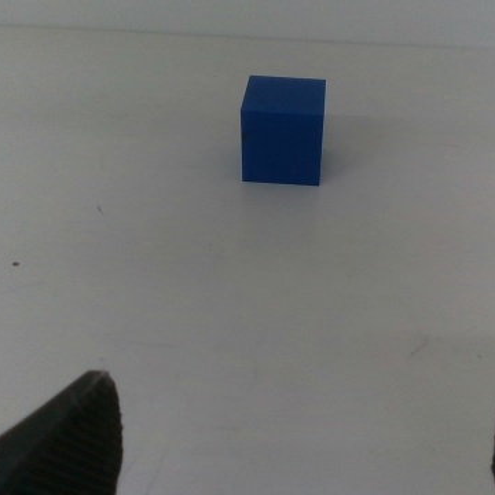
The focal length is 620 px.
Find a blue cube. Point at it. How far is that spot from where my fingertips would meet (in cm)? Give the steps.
Where the fingertips would meet: pixel (314, 411), depth ~ 11.9 cm
Blue cube: pixel (285, 129), depth ~ 38.5 cm
Forward = object depth - fingertip depth = 38.5 - 11.9 = 26.6 cm
Right of the fingertips ~ -0.3 cm
Down from the fingertips ~ -10.3 cm
Distance = sqrt(forward**2 + right**2 + down**2) = sqrt(26.6**2 + (-0.3)**2 + (-10.3)**2) = 28.5 cm
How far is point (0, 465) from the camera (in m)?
0.080
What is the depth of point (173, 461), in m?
0.253
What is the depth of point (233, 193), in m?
0.409
